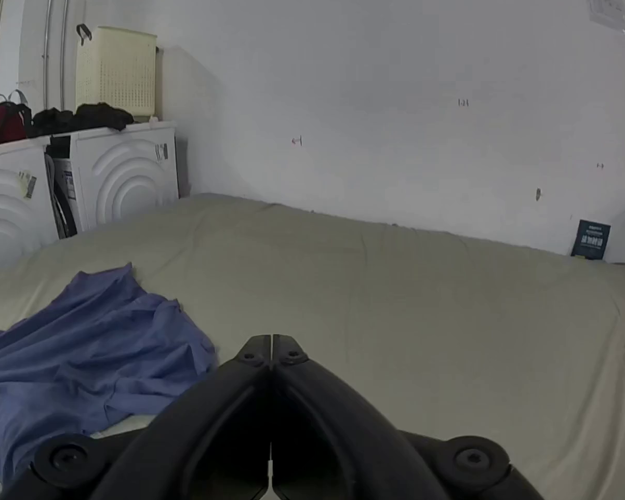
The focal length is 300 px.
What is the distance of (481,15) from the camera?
0.726m

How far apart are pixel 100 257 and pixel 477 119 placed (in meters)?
1.288

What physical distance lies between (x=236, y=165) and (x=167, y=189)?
0.362 meters

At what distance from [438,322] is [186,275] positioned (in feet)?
1.793

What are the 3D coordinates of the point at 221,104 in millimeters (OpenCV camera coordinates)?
(-420, -684, 1229)

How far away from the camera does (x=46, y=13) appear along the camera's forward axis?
857 millimetres

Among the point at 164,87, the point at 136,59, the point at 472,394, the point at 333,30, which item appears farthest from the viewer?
the point at 164,87

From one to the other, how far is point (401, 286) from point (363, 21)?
96.4 centimetres

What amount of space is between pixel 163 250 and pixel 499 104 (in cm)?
120.1

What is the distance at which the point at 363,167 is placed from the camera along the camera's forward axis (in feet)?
3.662

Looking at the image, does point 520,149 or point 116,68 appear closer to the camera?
point 520,149

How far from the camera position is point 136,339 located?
16.37 inches

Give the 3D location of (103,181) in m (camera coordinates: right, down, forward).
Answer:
(-0.805, -0.249, 0.923)

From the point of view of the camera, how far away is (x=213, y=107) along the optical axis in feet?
4.091

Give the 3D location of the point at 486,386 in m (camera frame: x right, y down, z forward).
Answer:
(0.277, 0.218, 0.390)

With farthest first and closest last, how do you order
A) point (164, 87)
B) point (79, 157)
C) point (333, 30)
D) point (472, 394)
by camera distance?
point (164, 87) → point (333, 30) → point (79, 157) → point (472, 394)

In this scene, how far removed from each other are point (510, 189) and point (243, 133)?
1.151m

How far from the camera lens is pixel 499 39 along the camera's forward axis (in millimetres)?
743

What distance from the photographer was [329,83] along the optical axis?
103.2 centimetres

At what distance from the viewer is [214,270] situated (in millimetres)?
667

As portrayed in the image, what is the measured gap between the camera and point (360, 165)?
1.115 meters

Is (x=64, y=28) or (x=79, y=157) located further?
(x=64, y=28)

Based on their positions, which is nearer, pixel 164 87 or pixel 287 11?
pixel 287 11
